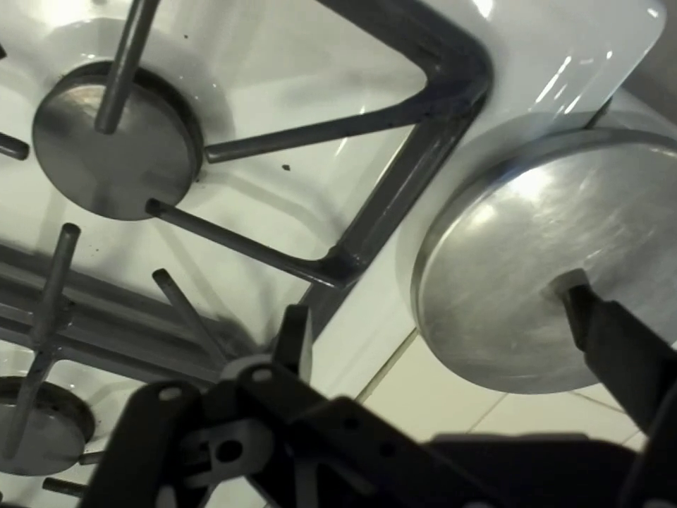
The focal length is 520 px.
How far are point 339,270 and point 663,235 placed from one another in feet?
0.496

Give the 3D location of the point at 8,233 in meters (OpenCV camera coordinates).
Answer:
(-0.180, -0.011, 0.289)

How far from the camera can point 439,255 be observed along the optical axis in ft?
0.773

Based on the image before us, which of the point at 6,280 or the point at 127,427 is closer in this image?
the point at 127,427

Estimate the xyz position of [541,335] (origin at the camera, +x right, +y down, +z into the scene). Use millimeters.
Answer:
(105, 42, 263)

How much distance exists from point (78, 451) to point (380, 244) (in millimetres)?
260

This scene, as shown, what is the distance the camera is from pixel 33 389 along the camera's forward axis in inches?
11.35

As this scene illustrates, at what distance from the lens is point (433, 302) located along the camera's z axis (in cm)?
25.1

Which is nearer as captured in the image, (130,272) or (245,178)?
(245,178)

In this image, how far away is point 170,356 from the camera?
0.983 feet

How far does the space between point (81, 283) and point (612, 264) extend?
0.932 feet

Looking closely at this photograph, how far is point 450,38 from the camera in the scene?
0.205 meters

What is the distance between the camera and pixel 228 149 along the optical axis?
204 mm

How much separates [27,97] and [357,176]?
0.159m

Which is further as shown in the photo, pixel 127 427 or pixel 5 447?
pixel 5 447

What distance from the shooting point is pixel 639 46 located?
0.213 meters

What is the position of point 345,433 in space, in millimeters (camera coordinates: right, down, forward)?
(1, 31, 89)

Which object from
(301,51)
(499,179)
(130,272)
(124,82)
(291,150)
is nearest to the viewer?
(124,82)

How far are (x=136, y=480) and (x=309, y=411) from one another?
1.21 inches

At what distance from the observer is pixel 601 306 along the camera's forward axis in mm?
149

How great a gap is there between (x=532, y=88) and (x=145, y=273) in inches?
9.07

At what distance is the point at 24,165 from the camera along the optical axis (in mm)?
266

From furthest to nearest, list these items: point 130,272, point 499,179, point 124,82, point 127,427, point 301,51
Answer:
point 130,272 → point 301,51 → point 499,179 → point 124,82 → point 127,427
